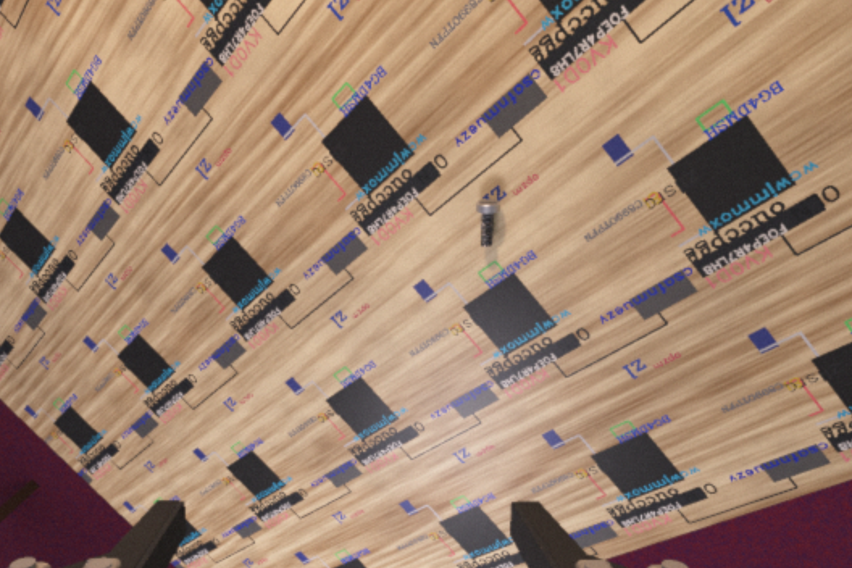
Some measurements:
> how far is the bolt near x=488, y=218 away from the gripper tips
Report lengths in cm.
27.6 cm, roughly.
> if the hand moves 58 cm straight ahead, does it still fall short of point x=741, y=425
No
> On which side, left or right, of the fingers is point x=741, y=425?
For point x=741, y=425, it's right.
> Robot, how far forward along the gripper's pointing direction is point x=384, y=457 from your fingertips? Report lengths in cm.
Close to 35.3 cm.
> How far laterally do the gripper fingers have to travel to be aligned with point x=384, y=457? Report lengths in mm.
Roughly 32 mm right.
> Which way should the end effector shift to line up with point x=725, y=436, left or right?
Right, no doubt.
